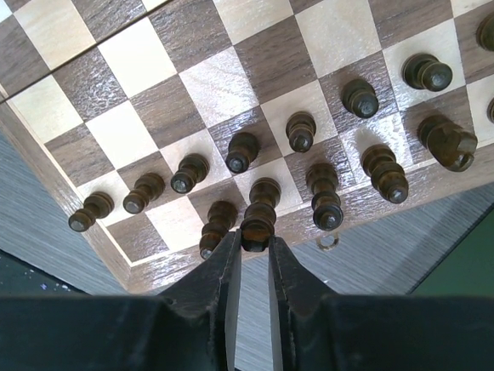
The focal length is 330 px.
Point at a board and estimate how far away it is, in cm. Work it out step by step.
Pixel: (201, 71)
Opposite edges: (43, 183), (477, 45)
Apparent span = √((477 - 43)² + (183 - 45)²) = 455 px
Real span ≈ 23.9 cm
Depth = focal length · real span / apparent span = 330 · 23.9 / 455 = 17.3 cm
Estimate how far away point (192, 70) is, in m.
0.160
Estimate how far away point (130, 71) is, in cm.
16.3
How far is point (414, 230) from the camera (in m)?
0.216
